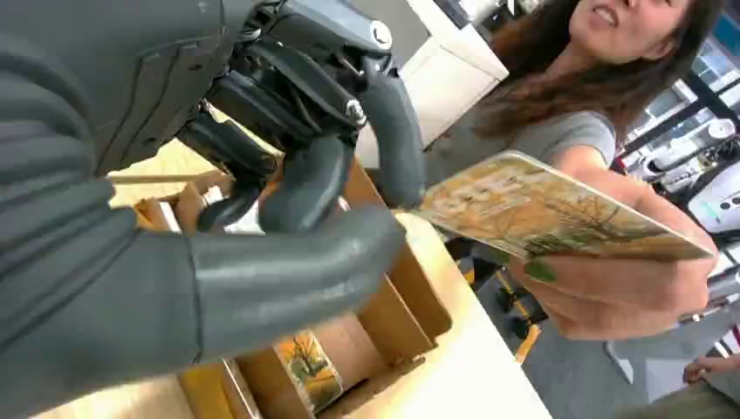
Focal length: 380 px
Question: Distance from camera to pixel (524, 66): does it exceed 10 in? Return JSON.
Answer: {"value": true}

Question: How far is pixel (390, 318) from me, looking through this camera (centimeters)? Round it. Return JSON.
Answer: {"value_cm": 41}

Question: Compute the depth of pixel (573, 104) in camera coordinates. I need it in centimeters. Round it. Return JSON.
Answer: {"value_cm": 65}

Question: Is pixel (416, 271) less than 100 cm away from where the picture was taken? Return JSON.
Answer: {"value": true}

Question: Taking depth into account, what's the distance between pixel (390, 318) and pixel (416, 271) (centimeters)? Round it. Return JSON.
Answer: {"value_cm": 6}

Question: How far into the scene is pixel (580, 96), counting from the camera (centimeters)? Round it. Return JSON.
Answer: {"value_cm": 64}

